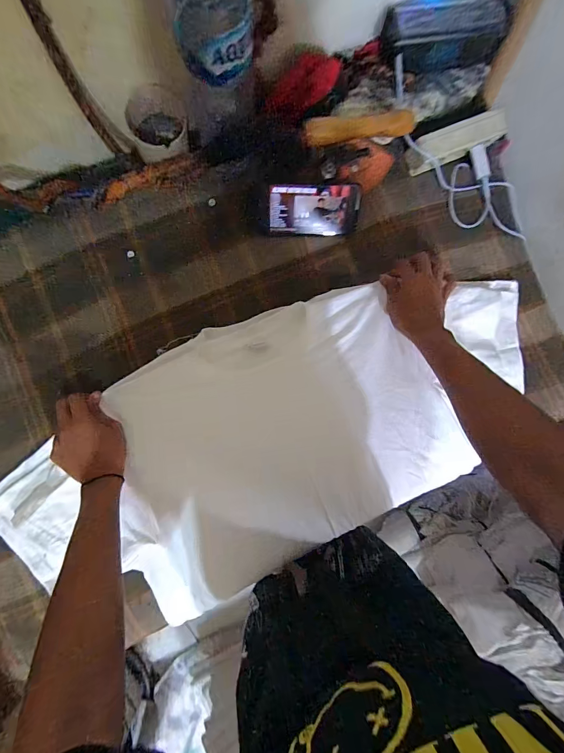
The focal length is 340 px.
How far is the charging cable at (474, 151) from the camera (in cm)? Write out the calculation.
Edges: (398, 53), (511, 236)
Actual span parallel to the image plane ≈ 36.7 cm
Span in pixels = √((511 − 398)² + (236 − 53)²) = 215 px
Depth = focal length × actual span / span in pixels = 340 × 36.7 / 215 = 58.0 cm
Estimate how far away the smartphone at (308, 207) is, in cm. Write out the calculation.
Edges: (267, 209), (359, 209)
Actual span parallel to the image plane ≈ 15.0 cm
Span in pixels = 359 − 267 = 92 px
Depth = focal length × actual span / span in pixels = 340 × 15.0 / 92 = 55.4 cm
